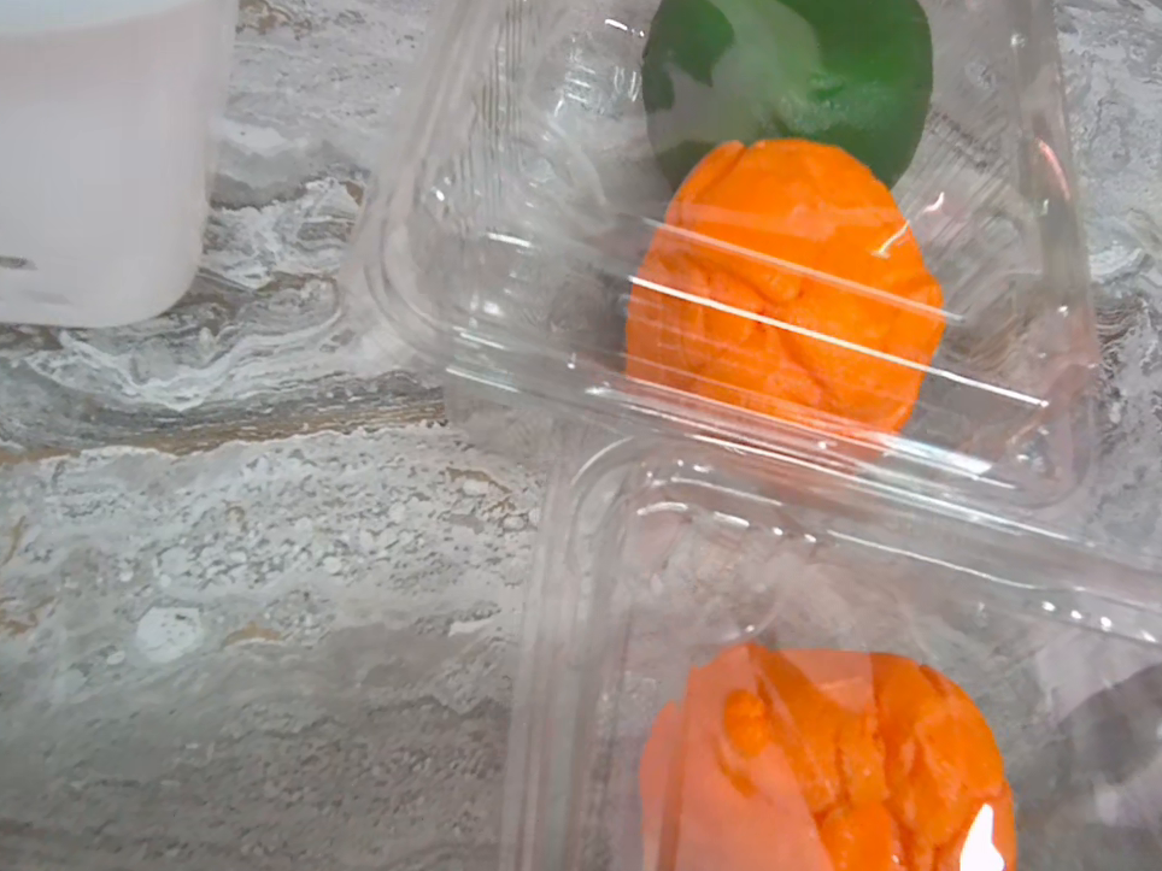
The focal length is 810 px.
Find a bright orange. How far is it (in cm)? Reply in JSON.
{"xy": [785, 307], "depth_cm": 17.1}
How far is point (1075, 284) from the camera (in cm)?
26.4
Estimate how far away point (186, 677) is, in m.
0.147
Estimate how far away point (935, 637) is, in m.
0.195
